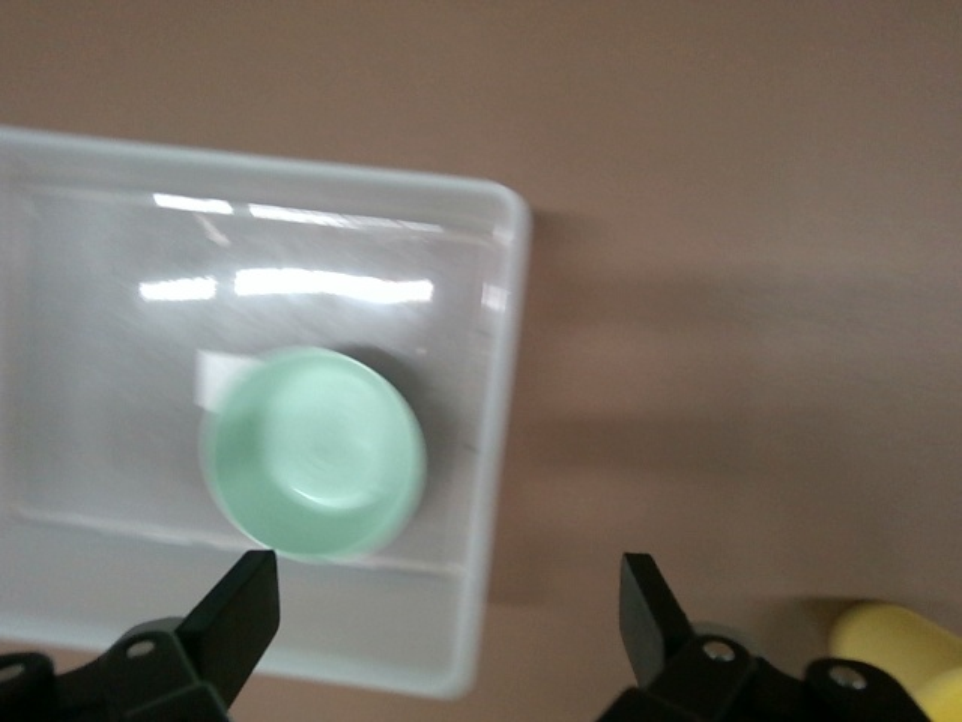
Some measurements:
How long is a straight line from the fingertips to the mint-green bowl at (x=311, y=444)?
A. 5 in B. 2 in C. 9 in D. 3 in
C
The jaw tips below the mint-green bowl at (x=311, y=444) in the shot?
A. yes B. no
A
